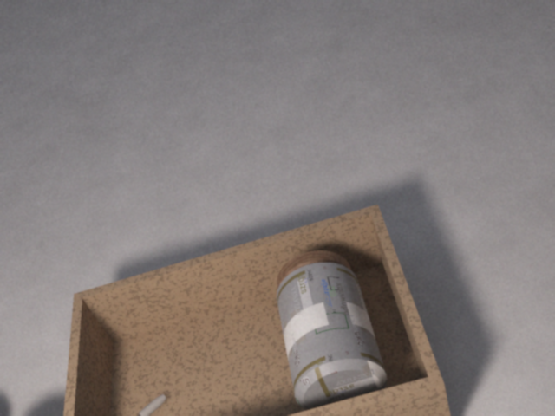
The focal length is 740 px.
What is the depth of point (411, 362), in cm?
64.4
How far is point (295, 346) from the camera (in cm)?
60.8
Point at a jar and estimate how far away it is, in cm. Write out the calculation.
Position in the image: (327, 331)
Endpoints: (284, 337), (367, 314)
Size in pixels = sqrt((367 - 284)^2 + (337 - 314)^2) = 86 px
Actual size ≈ 7.3 cm
Distance = focal length * actual size / size in pixels = 740 * 7.3 / 86 = 62.8 cm
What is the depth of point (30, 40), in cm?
131.0
